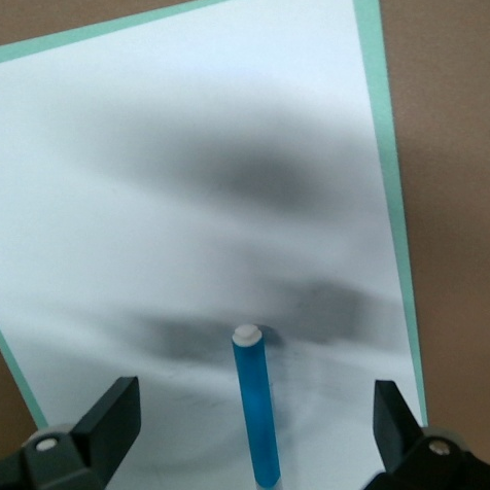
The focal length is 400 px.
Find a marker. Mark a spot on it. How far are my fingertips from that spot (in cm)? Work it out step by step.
Where the fingertips would meet: at (260, 389), depth ≈ 16.4 cm
Marker: at (255, 409), depth ≈ 21.0 cm
Ahead = object depth − fingertip depth = 21.0 − 16.4 = 4.6 cm
Right of the fingertips ≈ -0.5 cm
Down from the fingertips ≈ 2.7 cm
Straight-line distance = √(ahead² + right² + down²) = √(4.6² + (-0.5)² + 2.7²) = 5.4 cm
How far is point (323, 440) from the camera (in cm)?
23.1
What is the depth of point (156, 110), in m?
0.177
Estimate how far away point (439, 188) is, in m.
0.190
